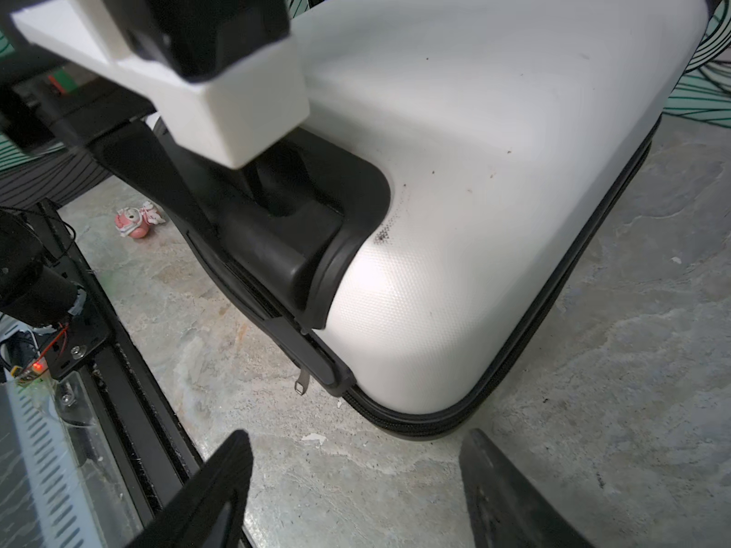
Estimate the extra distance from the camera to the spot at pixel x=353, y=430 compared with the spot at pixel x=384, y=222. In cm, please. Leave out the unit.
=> 14.6
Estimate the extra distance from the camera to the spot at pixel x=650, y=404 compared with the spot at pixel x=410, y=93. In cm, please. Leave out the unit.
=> 10.6
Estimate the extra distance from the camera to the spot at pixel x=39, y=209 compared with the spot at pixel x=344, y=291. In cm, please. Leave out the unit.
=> 42.5
